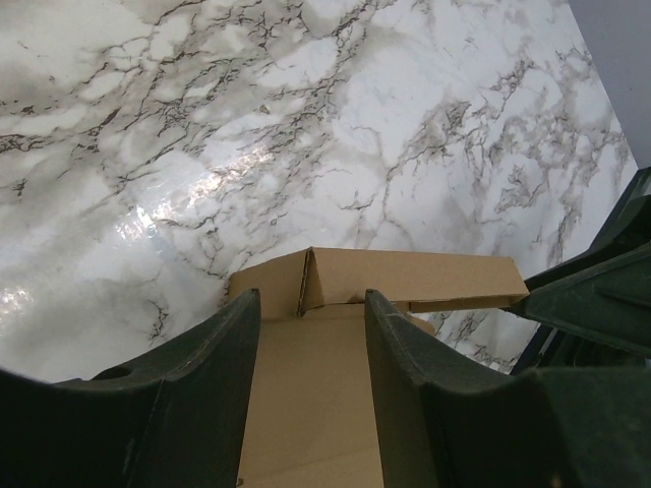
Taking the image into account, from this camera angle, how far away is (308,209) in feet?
0.817

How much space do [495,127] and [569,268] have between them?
0.582 feet

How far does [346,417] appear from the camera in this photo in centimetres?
23.8

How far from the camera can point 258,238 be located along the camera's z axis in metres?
0.228

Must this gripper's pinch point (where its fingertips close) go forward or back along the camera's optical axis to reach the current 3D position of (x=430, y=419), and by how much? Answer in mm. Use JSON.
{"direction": "back", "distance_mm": 93}

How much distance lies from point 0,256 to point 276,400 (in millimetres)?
144

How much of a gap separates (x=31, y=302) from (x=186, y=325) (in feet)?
0.217

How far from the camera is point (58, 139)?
181 millimetres

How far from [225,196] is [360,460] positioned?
0.176m

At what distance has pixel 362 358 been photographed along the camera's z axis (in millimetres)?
251

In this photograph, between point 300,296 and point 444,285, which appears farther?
point 444,285

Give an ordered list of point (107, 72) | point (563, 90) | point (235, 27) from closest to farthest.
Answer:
point (107, 72), point (235, 27), point (563, 90)

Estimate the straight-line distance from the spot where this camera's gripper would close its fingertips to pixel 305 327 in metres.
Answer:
0.088

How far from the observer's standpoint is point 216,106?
22.6 centimetres

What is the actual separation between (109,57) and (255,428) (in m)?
0.204

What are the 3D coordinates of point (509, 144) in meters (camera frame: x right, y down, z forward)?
(0.174, -0.100, 0.381)

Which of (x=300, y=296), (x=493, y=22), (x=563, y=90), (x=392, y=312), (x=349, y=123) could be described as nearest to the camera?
(x=392, y=312)

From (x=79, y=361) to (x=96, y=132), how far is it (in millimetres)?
107

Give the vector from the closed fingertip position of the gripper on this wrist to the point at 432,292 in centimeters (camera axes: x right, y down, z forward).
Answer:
(5.1, 0.0, 2.2)

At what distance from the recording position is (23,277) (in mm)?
168

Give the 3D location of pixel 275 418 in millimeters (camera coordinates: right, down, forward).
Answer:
(-29, 92, 214)

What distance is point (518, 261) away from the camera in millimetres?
362

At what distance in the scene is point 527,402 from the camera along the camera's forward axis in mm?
36

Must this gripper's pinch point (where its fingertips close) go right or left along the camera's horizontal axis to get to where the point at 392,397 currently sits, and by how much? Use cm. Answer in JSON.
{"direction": "right", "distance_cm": 2.1}

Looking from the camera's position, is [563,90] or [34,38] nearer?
[34,38]

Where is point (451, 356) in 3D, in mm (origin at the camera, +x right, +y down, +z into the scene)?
(26, 23, 85)
